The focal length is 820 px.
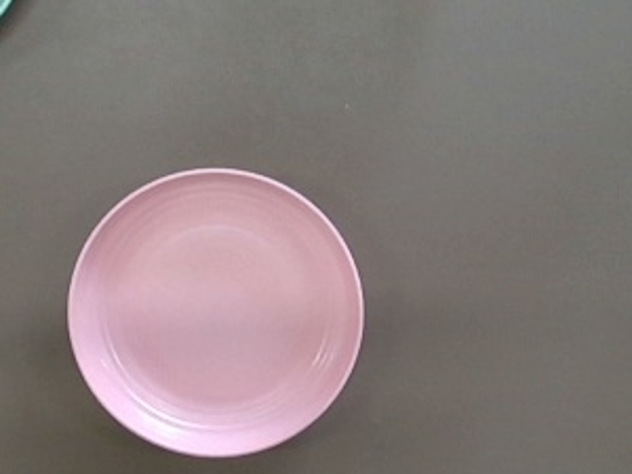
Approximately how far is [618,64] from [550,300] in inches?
6.55

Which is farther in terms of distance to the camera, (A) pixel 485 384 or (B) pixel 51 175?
(A) pixel 485 384

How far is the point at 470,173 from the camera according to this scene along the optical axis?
57.2 centimetres

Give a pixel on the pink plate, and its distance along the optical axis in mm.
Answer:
(218, 312), 564 mm

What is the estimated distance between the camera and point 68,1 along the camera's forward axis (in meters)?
0.53

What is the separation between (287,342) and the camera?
0.57 metres

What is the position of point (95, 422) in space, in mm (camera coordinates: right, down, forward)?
(-157, 132, 568)

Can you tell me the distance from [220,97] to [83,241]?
136mm

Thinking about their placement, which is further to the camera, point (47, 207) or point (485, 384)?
point (485, 384)

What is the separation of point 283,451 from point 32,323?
200 mm

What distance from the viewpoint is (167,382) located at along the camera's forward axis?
0.56m

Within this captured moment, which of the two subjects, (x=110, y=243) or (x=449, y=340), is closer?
(x=110, y=243)

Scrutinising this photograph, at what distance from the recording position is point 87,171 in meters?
0.55

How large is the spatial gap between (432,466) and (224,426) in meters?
0.15

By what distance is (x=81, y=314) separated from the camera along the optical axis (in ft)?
1.77

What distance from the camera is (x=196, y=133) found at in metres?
0.55

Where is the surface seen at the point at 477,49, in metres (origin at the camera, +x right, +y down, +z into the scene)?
(0.107, -0.126, 0.563)

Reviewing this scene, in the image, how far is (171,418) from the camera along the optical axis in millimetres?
558
